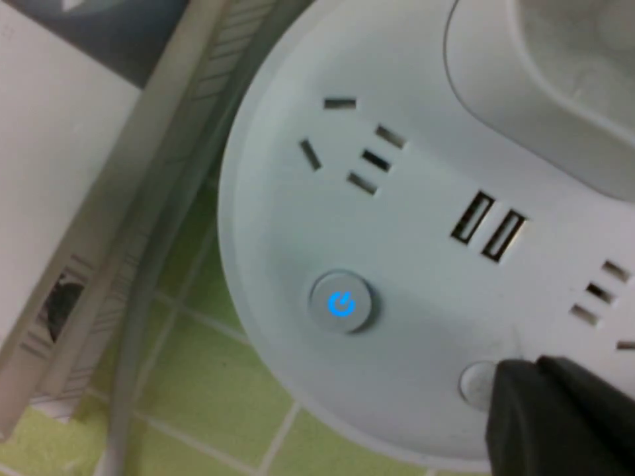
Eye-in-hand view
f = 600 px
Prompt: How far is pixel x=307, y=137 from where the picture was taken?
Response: ~5.7in

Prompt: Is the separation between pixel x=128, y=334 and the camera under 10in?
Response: yes

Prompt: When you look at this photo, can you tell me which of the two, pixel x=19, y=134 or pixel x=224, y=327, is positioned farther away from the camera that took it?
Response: pixel x=224, y=327

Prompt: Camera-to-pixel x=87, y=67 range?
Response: ~5.4in

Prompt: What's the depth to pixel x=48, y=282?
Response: ~6.0in

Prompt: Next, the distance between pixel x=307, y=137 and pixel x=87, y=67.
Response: ~2.0in

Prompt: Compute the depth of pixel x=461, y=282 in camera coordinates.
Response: ~5.8in

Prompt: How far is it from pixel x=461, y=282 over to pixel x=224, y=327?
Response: ~3.0in

